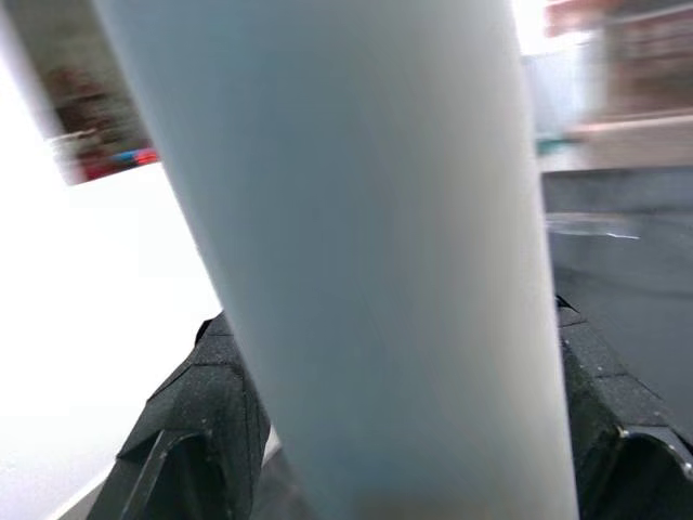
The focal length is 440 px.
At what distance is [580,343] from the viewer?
0.070 meters

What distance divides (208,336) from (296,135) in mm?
42

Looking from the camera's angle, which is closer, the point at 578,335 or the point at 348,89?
the point at 348,89

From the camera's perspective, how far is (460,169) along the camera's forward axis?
0.053 metres

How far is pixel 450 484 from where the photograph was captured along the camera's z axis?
5.8 cm

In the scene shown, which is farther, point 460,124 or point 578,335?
point 578,335

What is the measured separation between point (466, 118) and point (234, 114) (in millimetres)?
27

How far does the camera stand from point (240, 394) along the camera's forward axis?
0.067 meters

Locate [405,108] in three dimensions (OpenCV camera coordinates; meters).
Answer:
(0.007, -0.016, 0.049)

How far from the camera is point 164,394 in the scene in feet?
0.218

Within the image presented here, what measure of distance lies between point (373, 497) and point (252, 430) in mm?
23

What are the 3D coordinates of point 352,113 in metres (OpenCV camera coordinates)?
(0.001, -0.016, 0.049)

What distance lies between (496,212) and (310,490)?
0.160 ft

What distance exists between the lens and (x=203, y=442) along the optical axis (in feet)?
0.203

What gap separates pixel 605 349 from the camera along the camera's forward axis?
2.76 inches

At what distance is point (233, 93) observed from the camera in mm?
49

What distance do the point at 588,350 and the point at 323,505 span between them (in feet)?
0.155

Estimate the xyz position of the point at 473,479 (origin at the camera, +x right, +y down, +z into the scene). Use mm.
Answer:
(17, 30, 58)

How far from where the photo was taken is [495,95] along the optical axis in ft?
0.177

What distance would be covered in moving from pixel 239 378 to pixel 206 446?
0.010 metres
